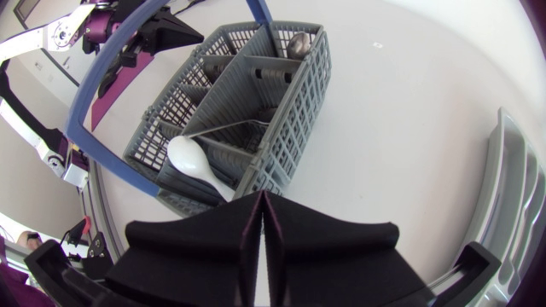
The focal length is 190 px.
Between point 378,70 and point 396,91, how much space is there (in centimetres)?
5.2

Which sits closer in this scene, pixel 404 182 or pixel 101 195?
pixel 404 182

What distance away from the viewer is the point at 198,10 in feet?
2.17

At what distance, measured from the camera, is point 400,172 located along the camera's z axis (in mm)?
196

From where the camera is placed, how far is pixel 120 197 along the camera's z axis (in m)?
0.30

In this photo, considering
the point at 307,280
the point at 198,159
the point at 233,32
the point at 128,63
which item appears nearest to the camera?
the point at 307,280

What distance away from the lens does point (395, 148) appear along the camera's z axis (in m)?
0.21

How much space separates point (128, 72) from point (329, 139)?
74.6cm

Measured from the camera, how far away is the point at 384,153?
214 millimetres

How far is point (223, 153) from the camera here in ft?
0.52

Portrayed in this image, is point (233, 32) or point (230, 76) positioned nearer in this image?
point (230, 76)

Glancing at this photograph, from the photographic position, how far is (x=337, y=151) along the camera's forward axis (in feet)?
0.77

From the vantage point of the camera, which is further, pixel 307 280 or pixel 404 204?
pixel 404 204

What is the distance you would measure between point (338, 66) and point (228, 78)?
0.665 feet

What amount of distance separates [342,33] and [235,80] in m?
0.28

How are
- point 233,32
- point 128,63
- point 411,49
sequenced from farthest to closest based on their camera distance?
1. point 411,49
2. point 233,32
3. point 128,63

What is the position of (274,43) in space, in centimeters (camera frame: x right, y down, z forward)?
(1.2, -13.7, 24.1)

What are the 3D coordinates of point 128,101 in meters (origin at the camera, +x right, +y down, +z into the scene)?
(-0.403, -0.123, 0.459)

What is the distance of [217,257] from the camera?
1.54 inches

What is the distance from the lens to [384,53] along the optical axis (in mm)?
286

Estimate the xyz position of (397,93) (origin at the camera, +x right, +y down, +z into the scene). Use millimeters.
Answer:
(207, -78, 244)

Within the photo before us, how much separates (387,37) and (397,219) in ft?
1.17

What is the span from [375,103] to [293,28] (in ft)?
0.52
